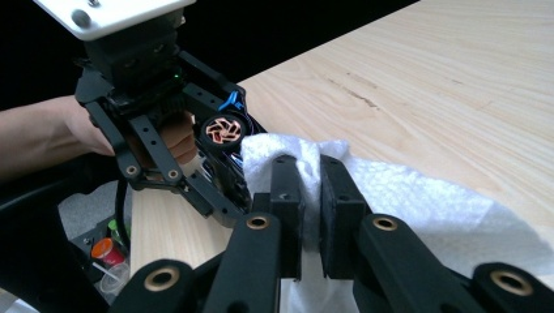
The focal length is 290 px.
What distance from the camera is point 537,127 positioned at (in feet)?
0.702

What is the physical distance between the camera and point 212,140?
0.537 feet

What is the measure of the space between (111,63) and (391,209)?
14.5cm

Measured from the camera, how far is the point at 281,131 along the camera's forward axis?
1.002 feet

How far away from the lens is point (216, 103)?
186mm

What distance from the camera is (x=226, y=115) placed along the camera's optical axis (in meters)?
0.180

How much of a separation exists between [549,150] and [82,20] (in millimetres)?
288

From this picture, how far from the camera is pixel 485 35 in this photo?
0.334 metres

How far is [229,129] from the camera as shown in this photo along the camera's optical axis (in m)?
0.171

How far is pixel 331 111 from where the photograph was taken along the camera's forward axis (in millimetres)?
307

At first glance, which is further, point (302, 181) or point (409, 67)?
point (409, 67)

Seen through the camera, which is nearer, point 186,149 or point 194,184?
point 194,184

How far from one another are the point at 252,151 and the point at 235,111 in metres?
0.088

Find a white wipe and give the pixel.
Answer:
[404, 196]

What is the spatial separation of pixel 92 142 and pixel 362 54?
0.338 meters

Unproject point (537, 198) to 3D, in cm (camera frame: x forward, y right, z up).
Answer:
(17.4, 16.1, -2.6)

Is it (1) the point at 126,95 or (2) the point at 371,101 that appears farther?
(2) the point at 371,101

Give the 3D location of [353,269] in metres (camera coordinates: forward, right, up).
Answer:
(0.076, 0.021, -0.030)
